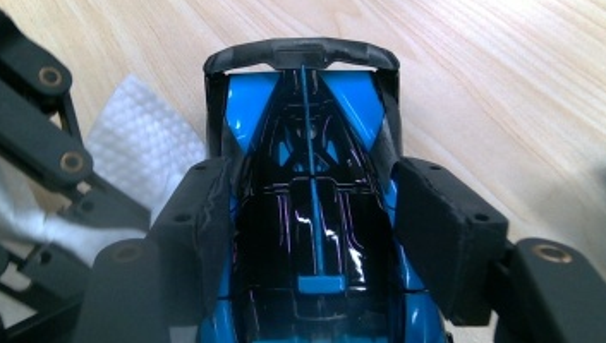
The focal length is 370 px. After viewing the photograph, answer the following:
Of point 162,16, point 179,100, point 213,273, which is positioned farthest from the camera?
point 162,16

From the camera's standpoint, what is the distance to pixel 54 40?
7.00 inches

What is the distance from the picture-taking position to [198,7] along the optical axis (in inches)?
7.64

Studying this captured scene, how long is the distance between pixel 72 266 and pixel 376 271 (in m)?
0.07

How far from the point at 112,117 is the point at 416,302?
0.09 meters

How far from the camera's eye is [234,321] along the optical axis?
81mm

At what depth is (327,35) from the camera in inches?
7.32

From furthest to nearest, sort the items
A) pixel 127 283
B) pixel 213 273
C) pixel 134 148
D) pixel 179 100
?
pixel 179 100
pixel 134 148
pixel 213 273
pixel 127 283

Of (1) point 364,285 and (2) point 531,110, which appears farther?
(2) point 531,110

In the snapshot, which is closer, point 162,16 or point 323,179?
point 323,179

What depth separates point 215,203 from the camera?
0.08m

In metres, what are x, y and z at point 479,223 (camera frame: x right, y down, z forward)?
(0.030, 0.009, 0.066)

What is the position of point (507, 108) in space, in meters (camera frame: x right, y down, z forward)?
(0.088, -0.027, 0.166)

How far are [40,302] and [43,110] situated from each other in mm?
47

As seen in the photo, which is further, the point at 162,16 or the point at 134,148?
the point at 162,16

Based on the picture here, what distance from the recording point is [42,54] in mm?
88

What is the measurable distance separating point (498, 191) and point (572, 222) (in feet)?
0.09

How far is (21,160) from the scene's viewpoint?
84 millimetres

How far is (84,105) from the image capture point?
158 mm

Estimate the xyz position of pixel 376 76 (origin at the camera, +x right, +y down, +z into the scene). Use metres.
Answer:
(0.023, -0.030, 0.120)

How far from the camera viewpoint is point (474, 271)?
0.07m

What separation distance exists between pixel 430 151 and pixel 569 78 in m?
0.08
